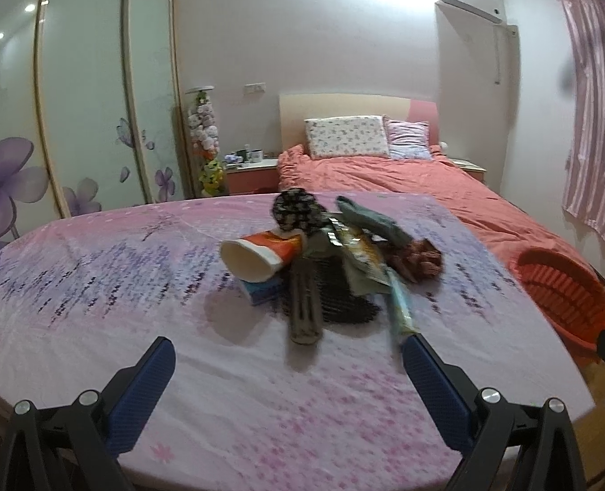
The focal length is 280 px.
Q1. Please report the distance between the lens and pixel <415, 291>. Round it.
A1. 31 cm

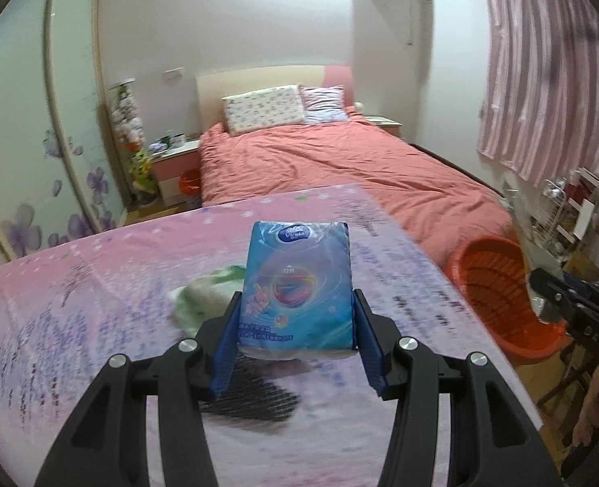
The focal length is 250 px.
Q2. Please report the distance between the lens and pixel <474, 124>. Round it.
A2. 194 cm

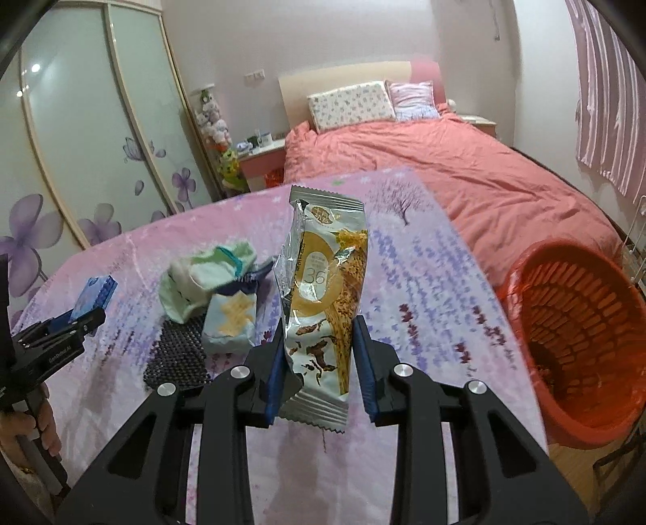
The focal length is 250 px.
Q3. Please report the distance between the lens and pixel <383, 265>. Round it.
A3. 26 cm

